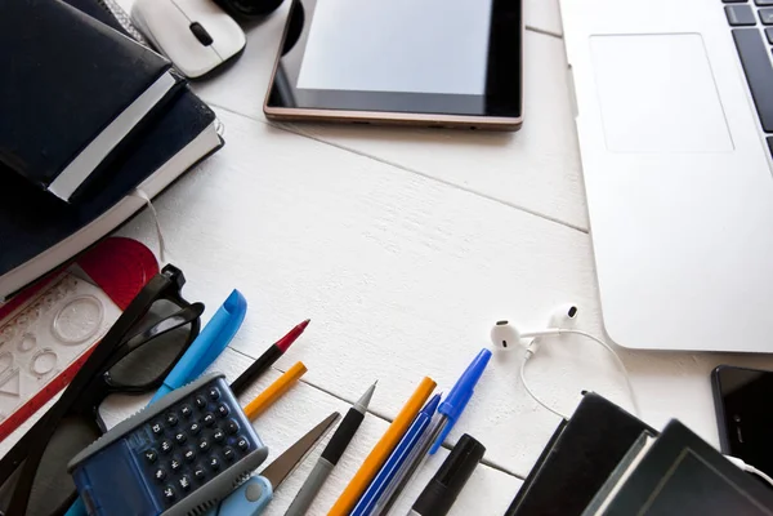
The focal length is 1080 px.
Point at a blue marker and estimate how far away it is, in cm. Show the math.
Location: (206, 345)
Endpoints: (151, 403), (245, 299)
Size in the image = √((245 − 151)² + (403 − 299)²) = 140 px
Real size ≈ 7.3 cm
Depth = focal length × real size / size in the image = 1080 × 7.3 / 140 = 56.3 cm
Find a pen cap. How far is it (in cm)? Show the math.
Location: (460, 395)
Endpoints: (429, 453), (485, 350)
Size in the image = √((485 − 429)² + (453 − 350)²) = 117 px
Real size ≈ 5.9 cm
Depth = focal length × real size / size in the image = 1080 × 5.9 / 117 = 54.5 cm
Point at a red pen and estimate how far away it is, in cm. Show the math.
Location: (267, 359)
Endpoints: (233, 391), (309, 319)
Size in the image = √((309 − 233)² + (391 − 319)²) = 105 px
Real size ≈ 5.5 cm
Depth = focal length × real size / size in the image = 1080 × 5.5 / 105 = 56.6 cm
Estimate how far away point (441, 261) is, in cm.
58.9
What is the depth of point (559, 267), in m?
0.58
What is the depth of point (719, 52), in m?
0.63
